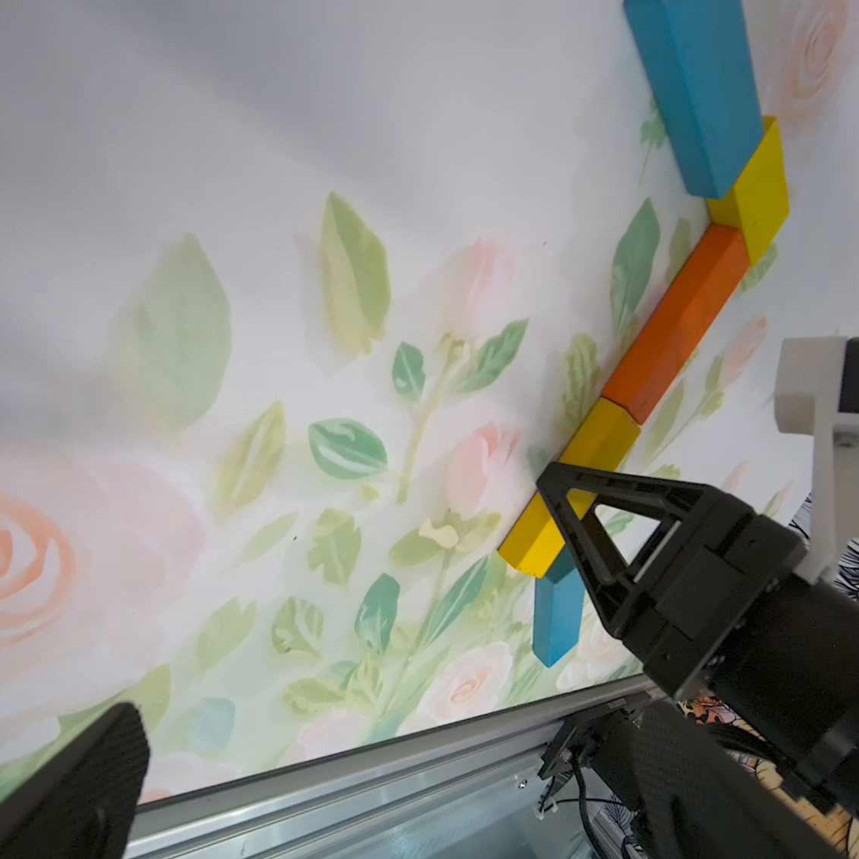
- the longer yellow bar at (539, 539) offset from gripper (L/R): right: 67 mm
- L/R of the tape at (584, 296) w.r.t. gripper: tape not visible
- forward gap from the gripper tips along the gripper's axis to the skewed blue bar at (555, 613): 162 mm
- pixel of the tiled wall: not visible
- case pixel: not found
